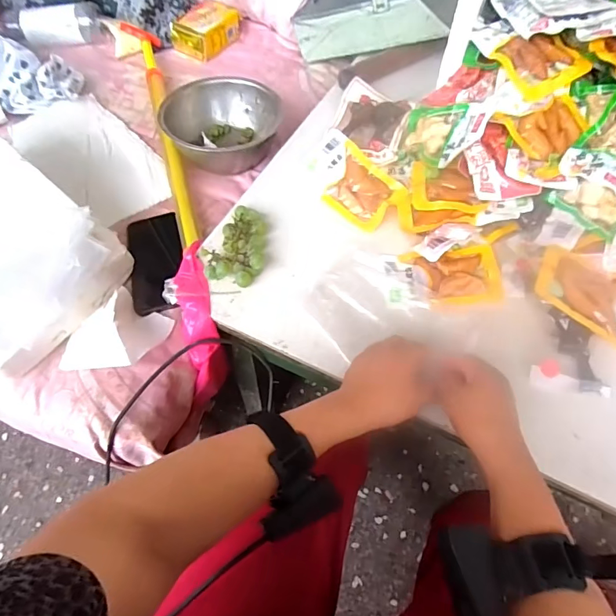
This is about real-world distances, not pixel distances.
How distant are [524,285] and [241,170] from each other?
0.43m

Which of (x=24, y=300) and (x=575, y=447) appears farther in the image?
(x=24, y=300)

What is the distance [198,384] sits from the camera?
590 millimetres

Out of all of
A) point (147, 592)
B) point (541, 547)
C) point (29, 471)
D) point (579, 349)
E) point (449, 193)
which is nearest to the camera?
point (147, 592)

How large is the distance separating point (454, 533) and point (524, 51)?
55.3 cm

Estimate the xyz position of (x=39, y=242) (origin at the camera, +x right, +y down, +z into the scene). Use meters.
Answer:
(-0.311, -0.074, 0.509)

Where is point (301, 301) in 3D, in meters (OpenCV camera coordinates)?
(-0.008, -0.005, 0.514)

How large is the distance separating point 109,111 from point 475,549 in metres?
0.85

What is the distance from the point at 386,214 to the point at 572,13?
0.978 feet

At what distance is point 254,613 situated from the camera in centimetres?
37.4

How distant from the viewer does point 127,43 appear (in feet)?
2.89

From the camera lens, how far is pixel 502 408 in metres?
0.37

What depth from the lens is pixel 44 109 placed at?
30.76 inches

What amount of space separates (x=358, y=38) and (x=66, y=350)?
67.5 centimetres

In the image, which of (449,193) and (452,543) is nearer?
(452,543)

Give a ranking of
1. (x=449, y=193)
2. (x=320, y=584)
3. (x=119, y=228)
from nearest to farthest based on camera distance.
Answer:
(x=320, y=584)
(x=449, y=193)
(x=119, y=228)

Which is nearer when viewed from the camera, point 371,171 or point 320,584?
point 320,584

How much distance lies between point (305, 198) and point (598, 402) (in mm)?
416

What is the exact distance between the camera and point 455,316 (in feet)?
1.62

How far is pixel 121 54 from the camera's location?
0.89 metres

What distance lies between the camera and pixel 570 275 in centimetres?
48.3

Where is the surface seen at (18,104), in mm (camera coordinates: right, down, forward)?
(-512, -356, 800)

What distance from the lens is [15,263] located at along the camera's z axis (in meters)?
0.48
